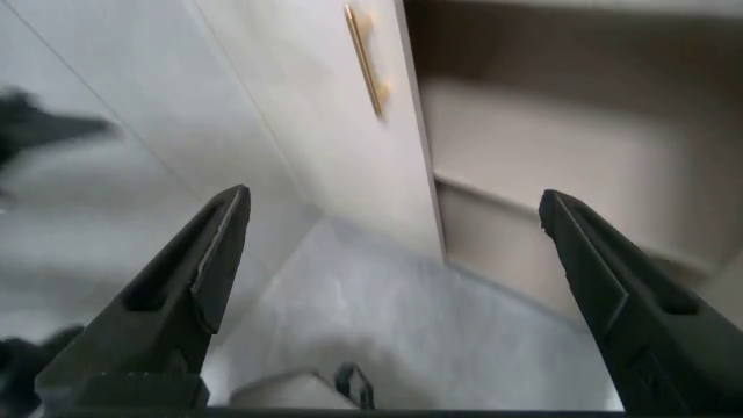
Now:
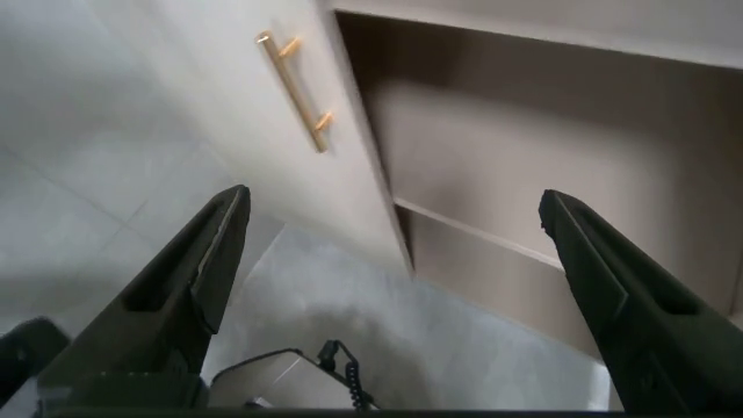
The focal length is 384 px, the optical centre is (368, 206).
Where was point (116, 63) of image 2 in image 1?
[206, 52]
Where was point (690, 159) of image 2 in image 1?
[704, 140]
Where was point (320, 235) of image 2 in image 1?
[360, 221]
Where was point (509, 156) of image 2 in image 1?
[538, 137]
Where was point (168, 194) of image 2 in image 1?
[232, 171]
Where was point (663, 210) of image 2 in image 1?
[677, 181]
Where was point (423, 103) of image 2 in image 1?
[463, 95]
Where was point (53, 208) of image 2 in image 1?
[145, 169]
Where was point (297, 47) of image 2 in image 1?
[372, 24]
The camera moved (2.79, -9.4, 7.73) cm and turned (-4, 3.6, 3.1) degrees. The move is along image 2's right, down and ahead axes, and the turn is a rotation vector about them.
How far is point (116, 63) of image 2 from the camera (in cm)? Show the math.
Same point in image 1: (206, 52)
Lens distortion: small
With the camera's turn undone = (206, 52) rotated by (4, -3.6, -3.1) degrees = (162, 25)
Shift in x = 162 - 116 = 46 px
Pixels from centre = 162 - 368 = -206 px
Depth = (focal length × move right - pixels from centre × move ahead) / shift = (384 × 2.79 - (-206) × 7.73) / 46 = (1071.36 - (-1592.38)) / 46 = 2663.74 / 46 = 57.9 cm
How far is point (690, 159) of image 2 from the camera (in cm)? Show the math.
Same point in image 1: (704, 140)
Lens distortion: small
With the camera's turn undone = (704, 140) rotated by (4, -3.6, -3.1) degrees = (664, 99)
Shift in y = 99 - 159 = -60 px
Pixels from centre = 99 - 206 = -107 px
Depth = (focal length × move down - pixels from centre × move ahead) / shift = (384 × (-9.4) - (-107) × 7.73) / (-60) = (-3609.6 - (-827.11)) / (-60) = -2782.49 / (-60) = 46.4 cm
